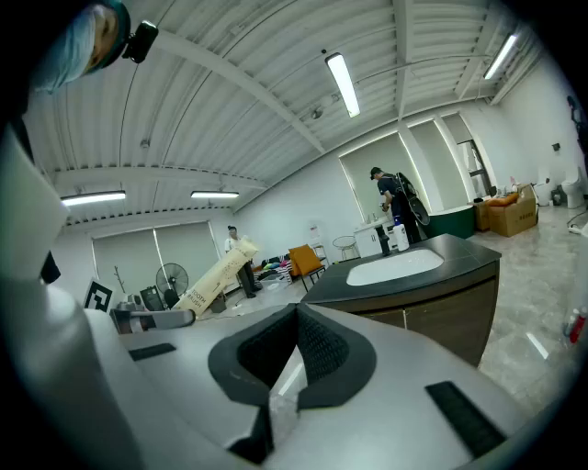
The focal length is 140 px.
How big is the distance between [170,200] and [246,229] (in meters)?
2.569

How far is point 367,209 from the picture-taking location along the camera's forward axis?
2.948 meters

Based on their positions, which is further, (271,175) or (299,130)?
(271,175)

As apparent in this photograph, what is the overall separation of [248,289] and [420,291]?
3.292 m

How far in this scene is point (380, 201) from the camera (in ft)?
9.120

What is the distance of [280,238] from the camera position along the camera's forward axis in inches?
162.68

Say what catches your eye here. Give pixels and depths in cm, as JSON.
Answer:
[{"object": "box", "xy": [215, 275], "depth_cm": 23.7}]

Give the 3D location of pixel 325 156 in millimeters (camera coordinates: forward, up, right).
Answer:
(3225, 2046, 749)

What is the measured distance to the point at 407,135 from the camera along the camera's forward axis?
221.4 cm

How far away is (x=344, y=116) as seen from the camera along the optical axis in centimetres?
212.8

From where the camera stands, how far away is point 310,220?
142.70 inches

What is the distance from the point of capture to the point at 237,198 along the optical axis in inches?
175.35

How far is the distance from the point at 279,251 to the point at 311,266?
6.749ft

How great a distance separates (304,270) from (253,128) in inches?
98.20

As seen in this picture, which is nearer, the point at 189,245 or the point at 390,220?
the point at 390,220

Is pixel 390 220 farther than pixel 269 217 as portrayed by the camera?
No

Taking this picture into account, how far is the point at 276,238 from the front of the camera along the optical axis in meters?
4.214

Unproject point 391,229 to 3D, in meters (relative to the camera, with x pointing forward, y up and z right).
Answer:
(2.335, 0.121, 1.813)
